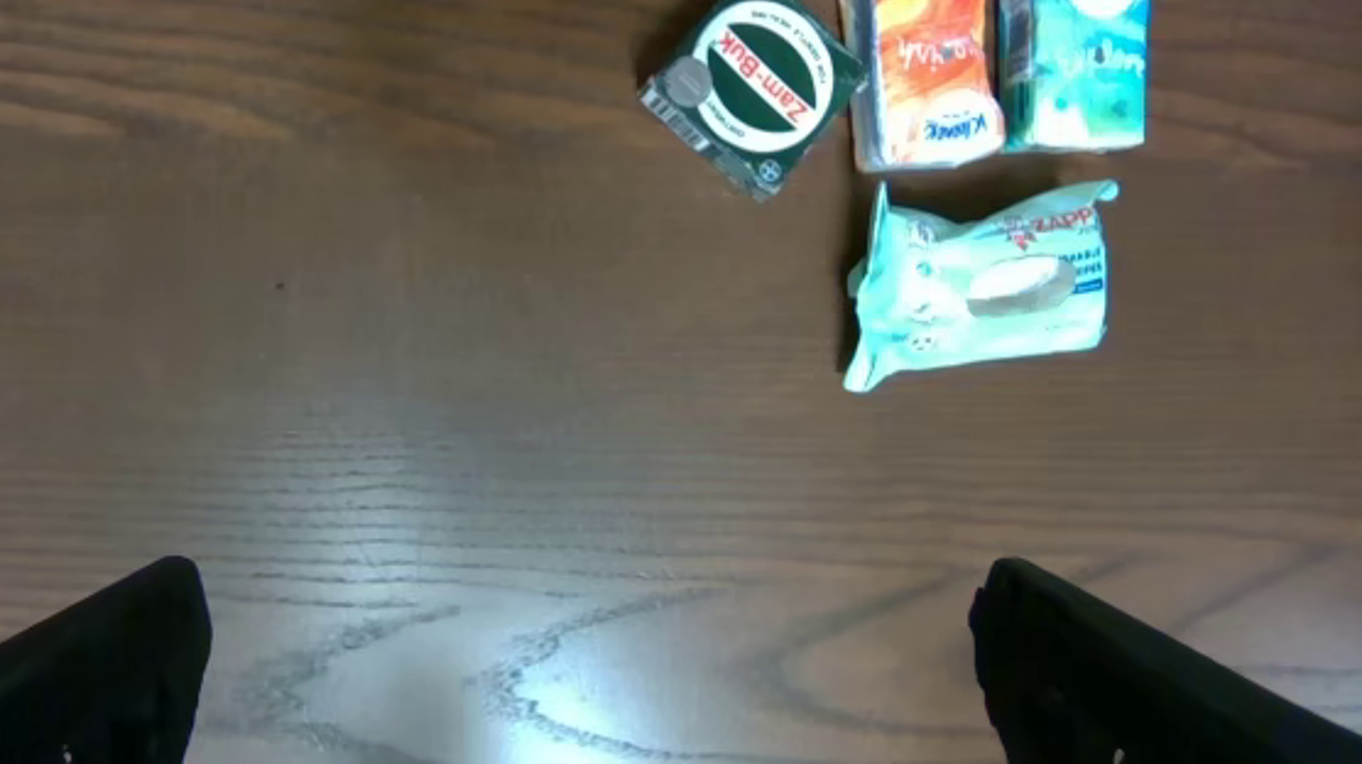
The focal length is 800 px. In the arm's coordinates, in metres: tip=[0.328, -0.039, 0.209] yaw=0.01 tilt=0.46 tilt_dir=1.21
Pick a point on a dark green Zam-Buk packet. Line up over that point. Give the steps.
Dark green Zam-Buk packet: pixel (760, 79)
Where the gripper would land: (481, 395)
Offset right in the image ~ 0.101 m
Offset up in the image ~ 0.121 m
Image right, in the arm's axes = (cos(yaw), sin(yaw)) = (cos(0.01), sin(0.01)) = (1.000, 0.010)
Image up, in the arm's axes = (-sin(yaw), cos(yaw)) = (-0.010, 1.000)
Move = offset right * image right + offset up * image up = 0.101 * (1.000, 0.010) + 0.121 * (-0.010, 1.000) = (0.100, 0.122) m
Goal = tip + move = (0.328, -0.039) + (0.100, 0.122) = (0.428, 0.083) m
Length of the move = sqrt(0.100**2 + 0.122**2) = 0.158 m
Already lined up (within 0.02 m)? 0.158 >= 0.02, so no
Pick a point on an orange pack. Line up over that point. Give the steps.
Orange pack: pixel (929, 116)
Where the gripper would land: (481, 395)
Offset right in the image ~ 0.166 m
Offset up in the image ~ 0.108 m
Image right, in the arm's axes = (cos(yaw), sin(yaw)) = (cos(0.01), sin(0.01)) = (1.000, 0.010)
Image up, in the arm's axes = (-sin(yaw), cos(yaw)) = (-0.010, 1.000)
Move = offset right * image right + offset up * image up = 0.166 * (1.000, 0.010) + 0.108 * (-0.010, 1.000) = (0.165, 0.110) m
Goal = tip + move = (0.328, -0.039) + (0.165, 0.110) = (0.493, 0.071) m
Length of the move = sqrt(0.165**2 + 0.110**2) = 0.198 m
Already lined up (within 0.02 m)? 0.198 >= 0.02, so no
